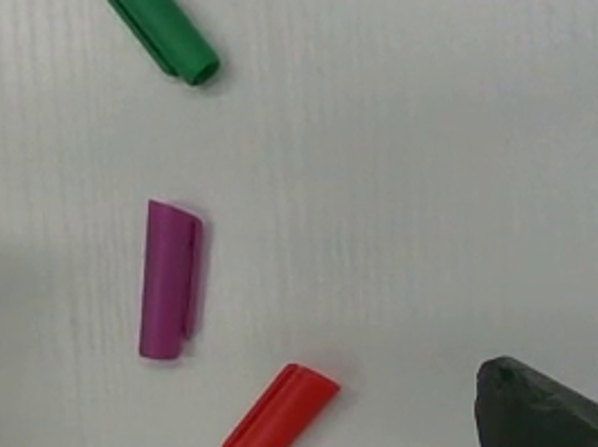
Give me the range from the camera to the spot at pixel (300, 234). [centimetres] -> 23.2 centimetres
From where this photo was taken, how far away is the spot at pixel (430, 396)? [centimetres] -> 22.4 centimetres
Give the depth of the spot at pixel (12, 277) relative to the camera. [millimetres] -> 245 millimetres
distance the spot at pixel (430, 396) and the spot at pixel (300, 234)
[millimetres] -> 53 millimetres
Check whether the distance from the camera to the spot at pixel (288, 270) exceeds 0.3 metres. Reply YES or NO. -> NO
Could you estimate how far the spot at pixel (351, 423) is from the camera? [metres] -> 0.227 metres
